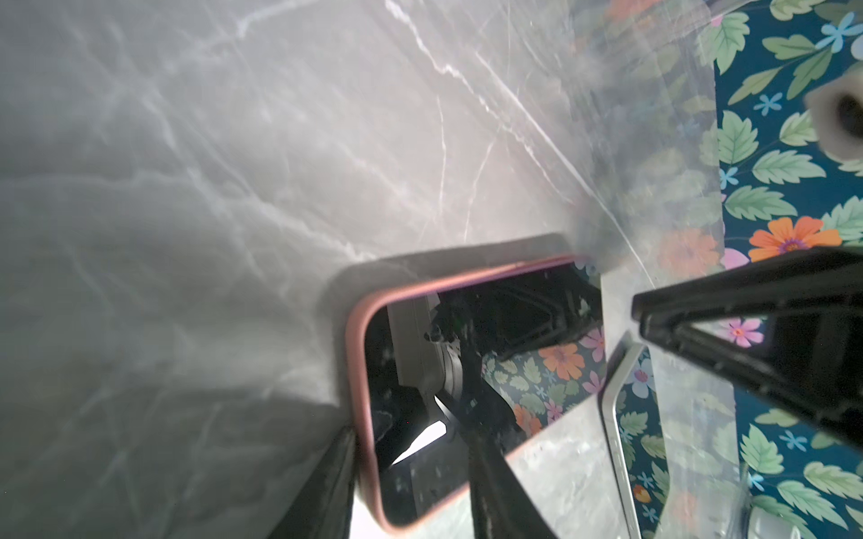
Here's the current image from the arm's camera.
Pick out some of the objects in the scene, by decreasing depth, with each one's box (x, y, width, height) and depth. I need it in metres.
- floral fabric: [615, 349, 54, 189], 0.222 m
- floral fabric: [482, 324, 125, 112], 0.137 m
- clear plastic sheet: [0, 0, 734, 538], 0.076 m

